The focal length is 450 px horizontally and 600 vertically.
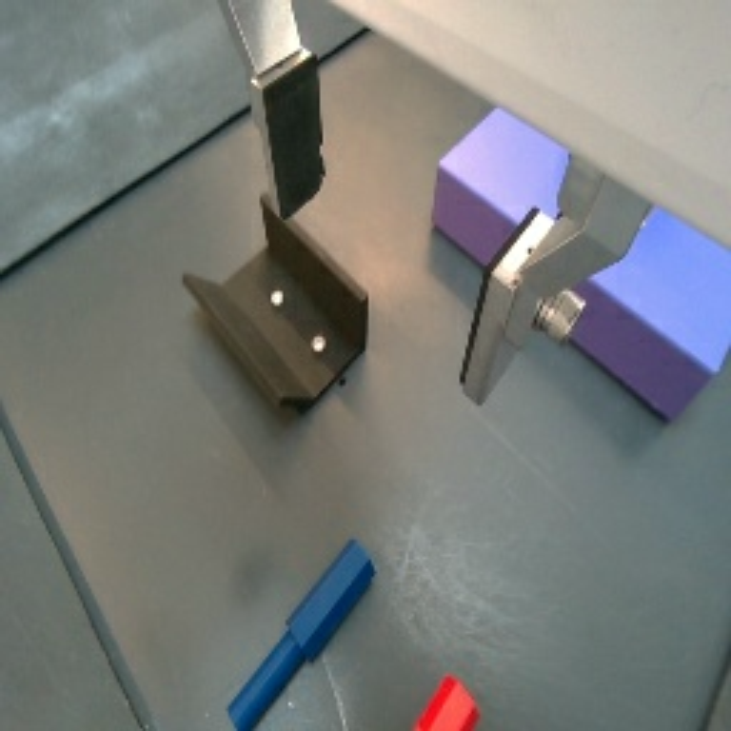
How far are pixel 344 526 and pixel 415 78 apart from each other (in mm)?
415

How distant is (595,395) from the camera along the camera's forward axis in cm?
34.1

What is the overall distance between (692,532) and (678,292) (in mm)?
125

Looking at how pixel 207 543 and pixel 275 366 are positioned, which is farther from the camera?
pixel 275 366

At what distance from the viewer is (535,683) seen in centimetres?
25.8

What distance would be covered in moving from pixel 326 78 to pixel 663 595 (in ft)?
1.629

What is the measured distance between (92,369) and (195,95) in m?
0.245

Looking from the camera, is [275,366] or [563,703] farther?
[275,366]

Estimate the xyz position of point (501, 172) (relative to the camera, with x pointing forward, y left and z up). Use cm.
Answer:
(37.0, -12.0, 12.0)

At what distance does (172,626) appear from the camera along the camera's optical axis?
271 millimetres

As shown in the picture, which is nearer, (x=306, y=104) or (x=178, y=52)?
(x=306, y=104)

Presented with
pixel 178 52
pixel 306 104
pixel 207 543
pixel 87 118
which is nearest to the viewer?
pixel 306 104

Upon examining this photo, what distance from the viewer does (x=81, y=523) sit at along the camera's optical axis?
29.9 cm

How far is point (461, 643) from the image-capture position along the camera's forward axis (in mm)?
268

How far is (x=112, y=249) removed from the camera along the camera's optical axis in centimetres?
40.7

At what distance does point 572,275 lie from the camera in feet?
0.318

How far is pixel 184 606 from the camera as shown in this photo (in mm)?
276

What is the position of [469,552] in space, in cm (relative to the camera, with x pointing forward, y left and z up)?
(29.1, -7.3, -9.2)

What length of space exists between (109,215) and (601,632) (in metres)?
0.478

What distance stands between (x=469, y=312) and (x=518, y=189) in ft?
0.275

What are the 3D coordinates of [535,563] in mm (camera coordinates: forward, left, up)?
(288, -116, -97)

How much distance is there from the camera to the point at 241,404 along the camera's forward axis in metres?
0.338

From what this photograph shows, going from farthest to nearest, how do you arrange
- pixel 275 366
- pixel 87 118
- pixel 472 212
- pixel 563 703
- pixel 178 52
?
pixel 178 52, pixel 87 118, pixel 472 212, pixel 275 366, pixel 563 703
